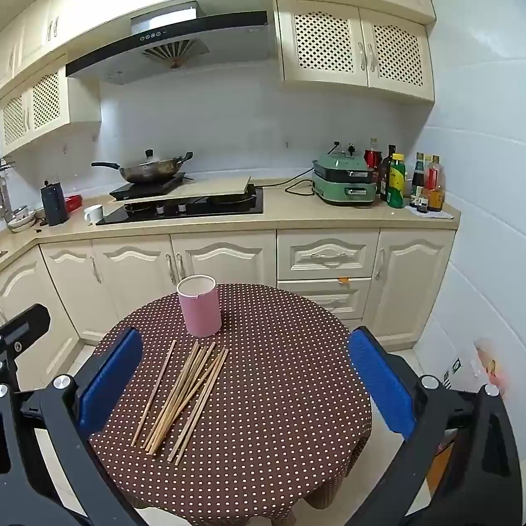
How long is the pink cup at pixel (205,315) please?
13.1 cm.
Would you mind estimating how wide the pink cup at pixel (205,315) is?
7.5 cm.
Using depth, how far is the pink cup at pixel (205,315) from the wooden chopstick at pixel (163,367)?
13.2 cm.
